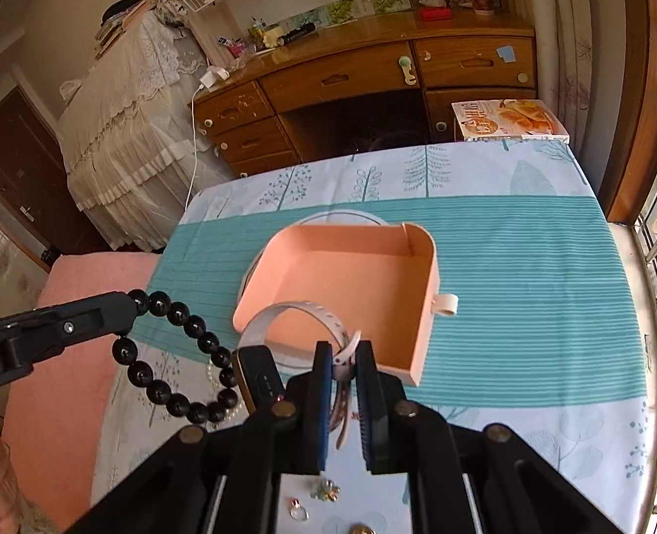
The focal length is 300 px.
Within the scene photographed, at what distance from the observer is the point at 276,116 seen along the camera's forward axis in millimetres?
949

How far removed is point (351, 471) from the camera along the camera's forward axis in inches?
8.06

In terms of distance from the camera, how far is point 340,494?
195mm

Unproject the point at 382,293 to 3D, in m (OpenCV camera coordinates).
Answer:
(0.052, 0.026, 0.288)

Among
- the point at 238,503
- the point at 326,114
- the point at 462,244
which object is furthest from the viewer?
the point at 326,114

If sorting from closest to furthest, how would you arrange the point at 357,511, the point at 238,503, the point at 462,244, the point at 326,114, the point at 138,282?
the point at 238,503, the point at 357,511, the point at 462,244, the point at 138,282, the point at 326,114

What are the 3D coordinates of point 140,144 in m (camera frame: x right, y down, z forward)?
(-0.837, -0.539, 1.064)

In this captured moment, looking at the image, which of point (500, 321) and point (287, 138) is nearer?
point (500, 321)

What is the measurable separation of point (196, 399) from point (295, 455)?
0.291 m

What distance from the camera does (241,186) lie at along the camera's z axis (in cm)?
51.3

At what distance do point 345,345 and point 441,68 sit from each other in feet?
2.732

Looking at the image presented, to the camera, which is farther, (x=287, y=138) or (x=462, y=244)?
(x=287, y=138)

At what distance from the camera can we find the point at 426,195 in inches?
13.38

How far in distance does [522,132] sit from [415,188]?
35.5cm

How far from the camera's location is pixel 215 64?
1.033 metres

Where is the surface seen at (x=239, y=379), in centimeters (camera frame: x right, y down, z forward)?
(-4.3, 5.3, 13.2)

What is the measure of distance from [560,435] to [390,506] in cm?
14.5

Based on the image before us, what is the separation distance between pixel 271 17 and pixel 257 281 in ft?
4.517

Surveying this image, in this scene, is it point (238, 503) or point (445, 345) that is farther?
point (445, 345)

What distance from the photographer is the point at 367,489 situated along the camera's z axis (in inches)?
7.53

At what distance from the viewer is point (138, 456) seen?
0.278m

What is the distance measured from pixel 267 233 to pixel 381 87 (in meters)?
0.638

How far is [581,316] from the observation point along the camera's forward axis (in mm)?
195
